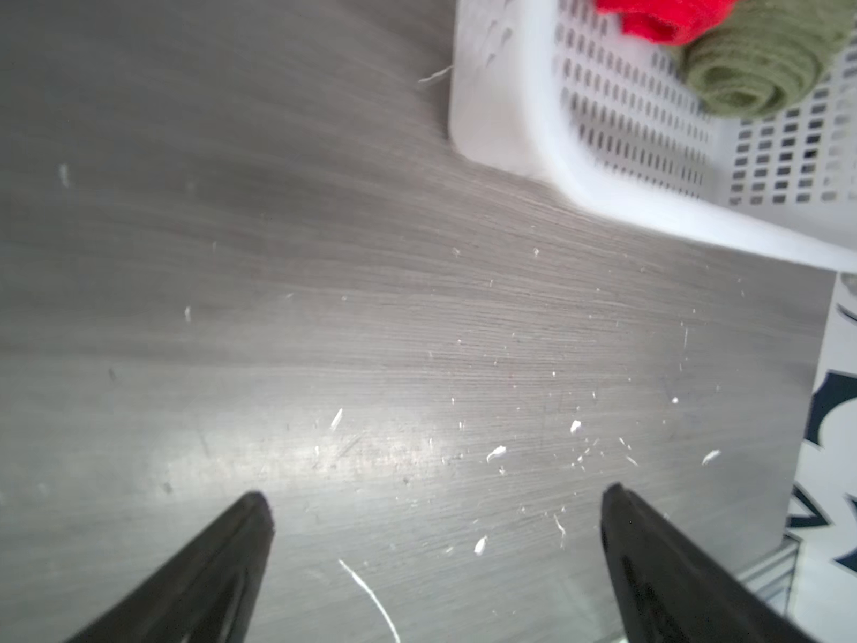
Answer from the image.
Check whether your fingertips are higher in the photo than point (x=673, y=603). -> Yes.
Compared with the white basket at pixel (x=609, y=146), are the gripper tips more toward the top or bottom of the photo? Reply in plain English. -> The gripper tips are closer to the bottom edge than the white basket at pixel (x=609, y=146).
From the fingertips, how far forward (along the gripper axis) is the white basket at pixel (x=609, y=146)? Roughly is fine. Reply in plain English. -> 9 inches or so.
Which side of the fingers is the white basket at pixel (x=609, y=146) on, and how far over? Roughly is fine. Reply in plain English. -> 5 inches to the right, roughly.
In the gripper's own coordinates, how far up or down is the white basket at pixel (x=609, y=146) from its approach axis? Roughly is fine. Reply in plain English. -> 3 inches up in the wrist view.
